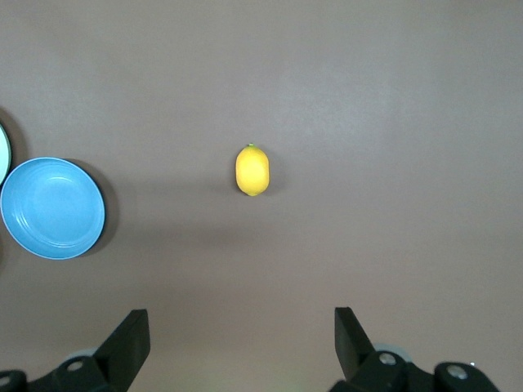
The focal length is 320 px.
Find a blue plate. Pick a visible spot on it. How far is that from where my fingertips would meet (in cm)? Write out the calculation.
Where the fingertips would meet: pixel (242, 312), depth ≈ 16.4 cm
Blue plate: pixel (51, 202), depth ≈ 60.7 cm
Ahead = object depth − fingertip depth = 60.7 − 16.4 = 44.3 cm
Right of the fingertips ≈ -39.9 cm
Down from the fingertips ≈ -5.0 cm
Straight-line distance = √(ahead² + right² + down²) = √(44.3² + (-39.9)² + (-5.0)²) = 59.8 cm
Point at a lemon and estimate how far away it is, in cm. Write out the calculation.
Pixel: (251, 161)
Edges: (252, 144), (252, 195)
Size in the image = 195 − 144 = 51 px
True size ≈ 9.1 cm
Depth = focal length × true size / size in the image = 320 × 9.1 / 51 = 57.1 cm
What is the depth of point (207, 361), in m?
0.671
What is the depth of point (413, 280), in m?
0.628
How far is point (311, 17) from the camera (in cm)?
55.0
